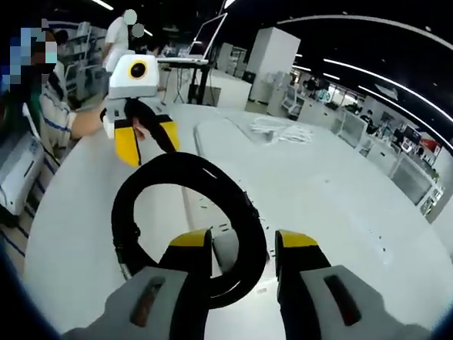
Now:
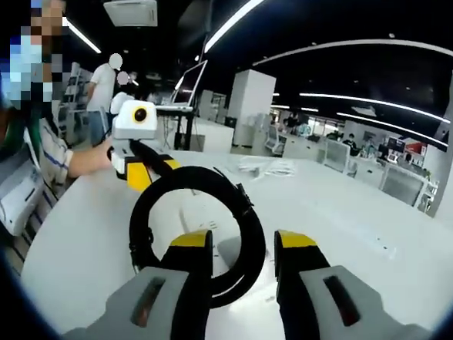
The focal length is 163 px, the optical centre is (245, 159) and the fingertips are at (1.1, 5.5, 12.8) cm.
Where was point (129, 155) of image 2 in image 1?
[121, 118]
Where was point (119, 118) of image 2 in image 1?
[114, 75]
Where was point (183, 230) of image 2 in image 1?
[185, 210]
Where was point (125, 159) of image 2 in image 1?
[115, 123]
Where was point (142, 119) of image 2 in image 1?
[140, 74]
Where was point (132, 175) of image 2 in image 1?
[120, 144]
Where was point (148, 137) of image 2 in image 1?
[148, 94]
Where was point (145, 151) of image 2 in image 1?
[143, 111]
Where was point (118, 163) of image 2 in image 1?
[108, 128]
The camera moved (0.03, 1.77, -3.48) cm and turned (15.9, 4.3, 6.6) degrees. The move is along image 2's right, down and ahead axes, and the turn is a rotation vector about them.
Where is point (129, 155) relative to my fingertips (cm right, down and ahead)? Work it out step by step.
Match in image 1: (121, 118)
Lens distortion: too large to triangulate
Estimated depth ≈ 19.1 cm
Right of the camera ≈ -16.5 cm
Down from the camera ≈ -0.6 cm
From the fingertips = (right, down, depth) − fingertips = (-16.5, -0.6, 19.1) − (1.1, 5.5, 12.8) = (-17.6, -6.1, 6.3) cm
If I closed now, would that point be between the fingertips? no
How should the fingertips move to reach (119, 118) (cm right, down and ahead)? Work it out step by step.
Match in image 1: (114, 75)
Lens distortion: too large to triangulate
Estimated depth ≈ 19.7 cm
Right of the camera ≈ -19.9 cm
Down from the camera ≈ -6.5 cm
From the fingertips = (right, down, depth) − fingertips = (-19.9, -6.5, 19.7) − (1.1, 5.5, 12.8) = (-21.0, -12.0, 6.9) cm
If I closed now, would that point be between the fingertips? no
